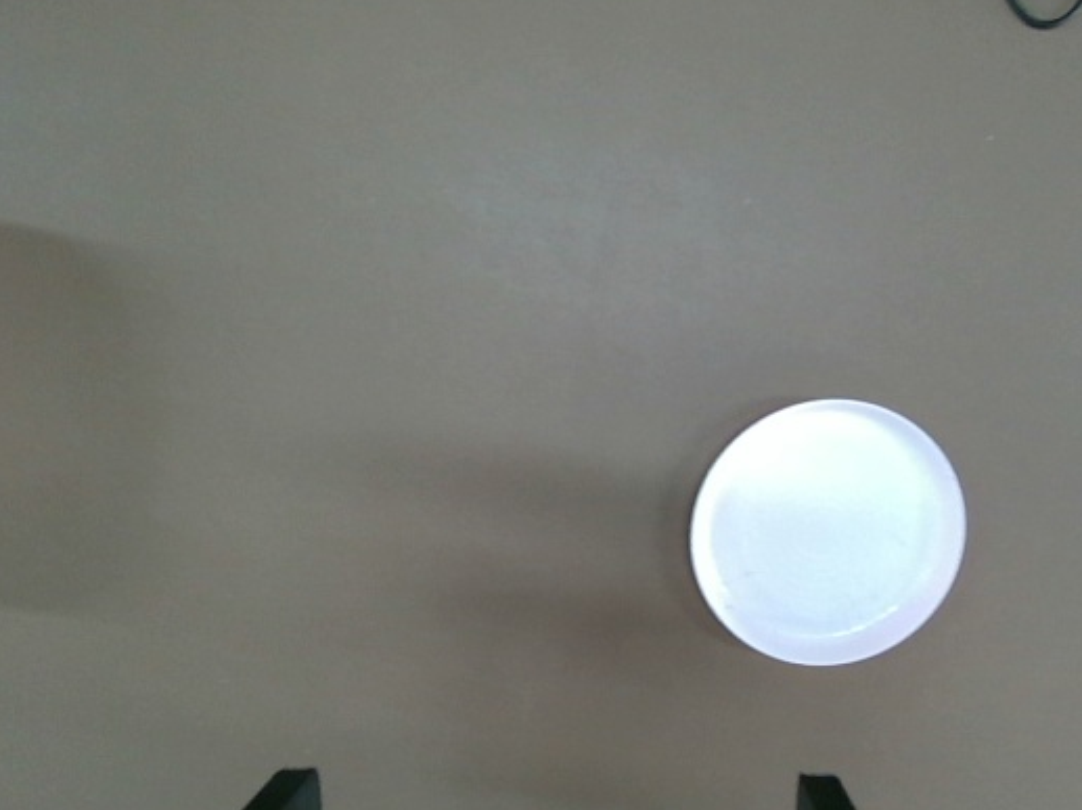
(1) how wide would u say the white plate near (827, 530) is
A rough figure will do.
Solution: The white plate near (827, 530): about 0.19 meters.
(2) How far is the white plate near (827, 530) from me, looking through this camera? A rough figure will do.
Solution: Depth: 0.56 meters.
